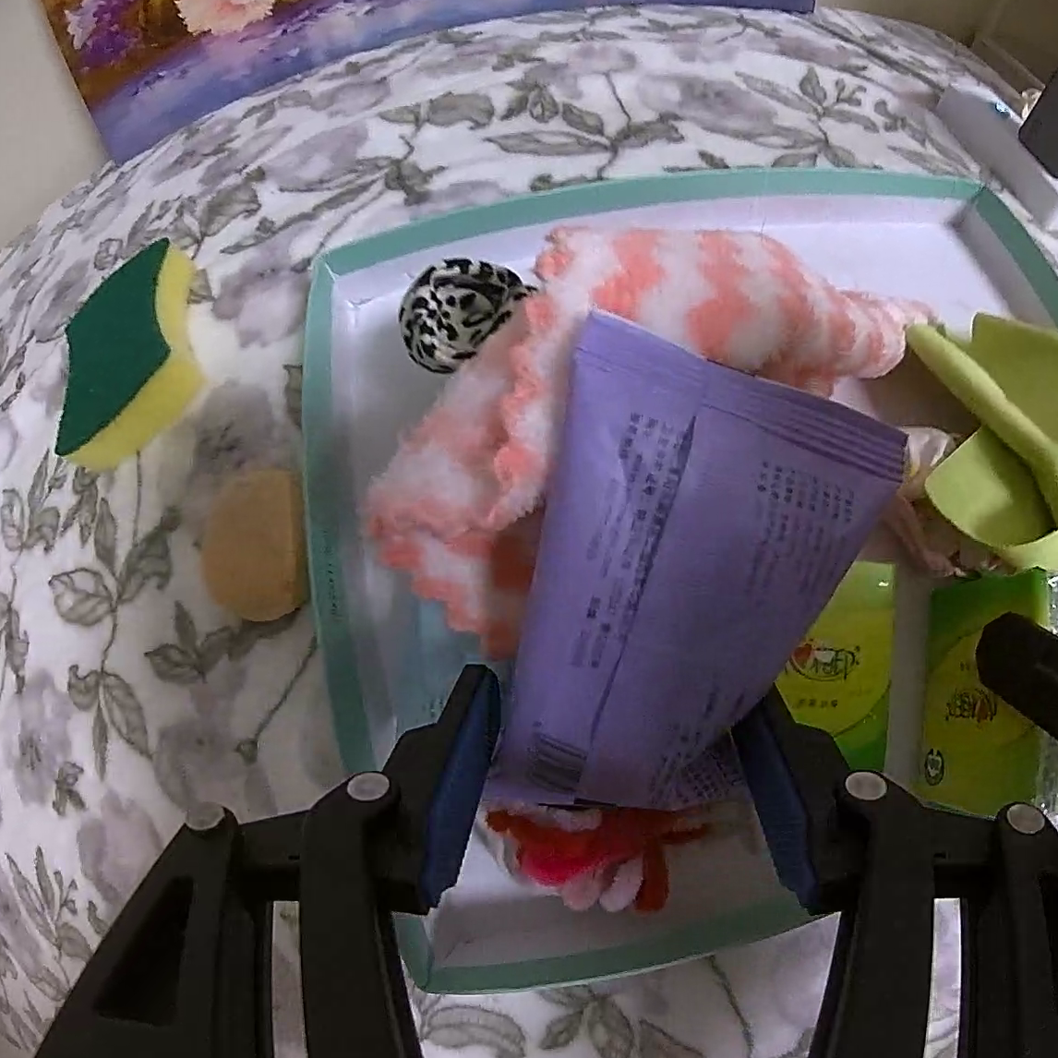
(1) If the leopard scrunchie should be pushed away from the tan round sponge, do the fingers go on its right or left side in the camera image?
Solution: Left.
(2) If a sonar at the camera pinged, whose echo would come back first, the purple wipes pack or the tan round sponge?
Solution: The purple wipes pack.
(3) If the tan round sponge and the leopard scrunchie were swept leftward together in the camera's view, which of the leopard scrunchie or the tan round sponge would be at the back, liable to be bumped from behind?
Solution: The leopard scrunchie.
